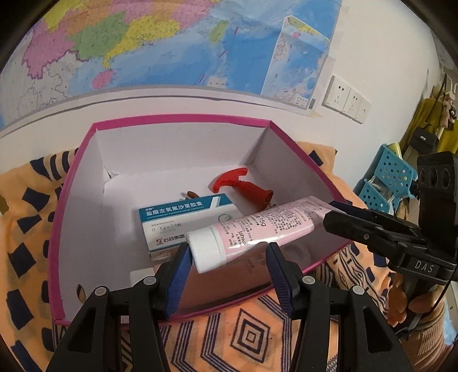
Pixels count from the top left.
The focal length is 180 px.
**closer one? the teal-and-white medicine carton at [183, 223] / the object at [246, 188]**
teal-and-white medicine carton

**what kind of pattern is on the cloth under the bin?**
it has dark, patterned patches scattered over a tan-orange background.

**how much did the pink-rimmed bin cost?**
can't tell from the photo

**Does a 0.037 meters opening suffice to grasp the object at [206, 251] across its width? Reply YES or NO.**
YES

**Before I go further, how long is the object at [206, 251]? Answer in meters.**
0.029

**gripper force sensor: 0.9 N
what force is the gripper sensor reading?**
the gripper force sensor reads 0.9 N.

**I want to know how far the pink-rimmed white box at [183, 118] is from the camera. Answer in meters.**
0.230

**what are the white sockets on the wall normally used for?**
they're for plugging in electrical devices to get power.

